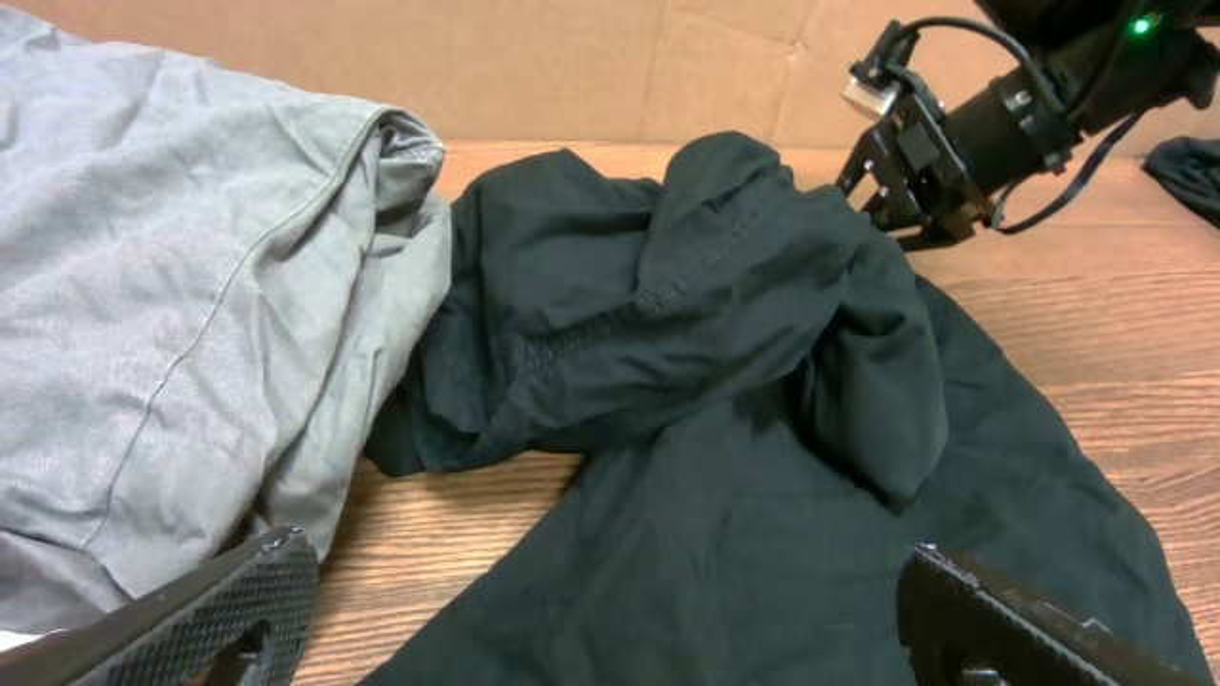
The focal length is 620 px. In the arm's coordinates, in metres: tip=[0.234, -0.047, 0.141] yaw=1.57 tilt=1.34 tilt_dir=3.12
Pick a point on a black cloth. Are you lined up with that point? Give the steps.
Black cloth: pixel (692, 332)
Where the gripper would land, going straight down: below the image
Gap right in the image ≈ 0.043 m
Gap up in the image ≈ 0.151 m
Image right, in the arm's axes = (cos(yaw), sin(yaw)) = (cos(1.57), sin(1.57)) = (0.001, 1.000)
Image up, in the arm's axes = (-sin(yaw), cos(yaw)) = (-1.000, 0.001)
Move = gap right · image right + gap up · image up = 0.043 · (0.001, 1.000) + 0.151 · (-1.000, 0.001) = (-0.151, 0.043) m
New position = tip + move = (0.234, -0.047) + (-0.151, 0.043) = (0.083, -0.004) m
Distance to move = √((-0.151)² + 0.043²) = 0.157 m
Lined up (within 0.02 m)? 0.157 ≥ 0.02, so no
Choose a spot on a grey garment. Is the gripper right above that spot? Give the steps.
Grey garment: pixel (225, 216)
Where the gripper would land, going straight down: below the image
Gap right in the image ≈ -0.128 m
Gap up in the image ≈ 0.135 m
Image right, in the arm's axes = (cos(yaw), sin(yaw)) = (cos(1.57), sin(1.57)) = (0.001, 1.000)
Image up, in the arm's axes = (-sin(yaw), cos(yaw)) = (-1.000, 0.001)
Move = gap right · image right + gap up · image up = -0.128 · (0.001, 1.000) + 0.135 · (-1.000, 0.001) = (-0.135, -0.128) m
New position = tip + move = (0.234, -0.047) + (-0.135, -0.128) = (0.099, -0.175) m
Distance to move = √((-0.135)² + (-0.128)²) = 0.186 m
Lined up (within 0.02 m)? 0.186 ≥ 0.02, so no
